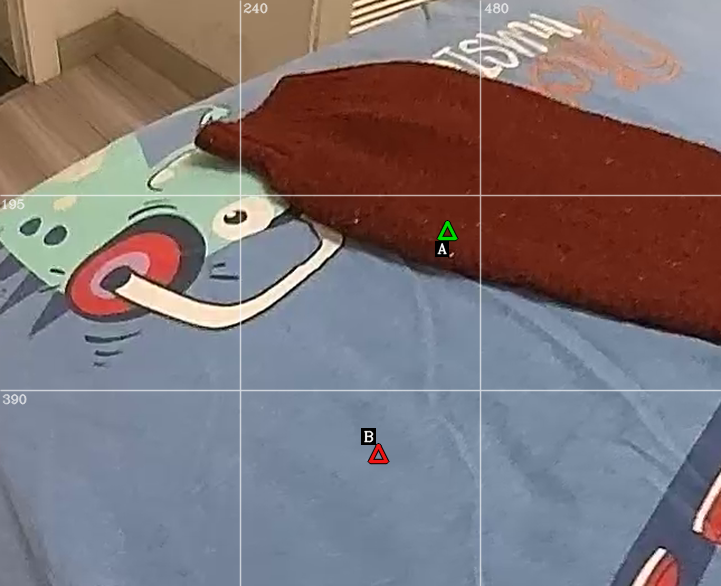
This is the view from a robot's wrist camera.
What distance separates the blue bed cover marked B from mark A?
Taking depth into account, the blue bed cover marked B and mark A are 0.108m apart.
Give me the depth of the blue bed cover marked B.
Looking through the camera, the blue bed cover marked B is about 0.241m away.
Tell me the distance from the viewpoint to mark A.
The distance between the camera and mark A comes out to 0.301m.
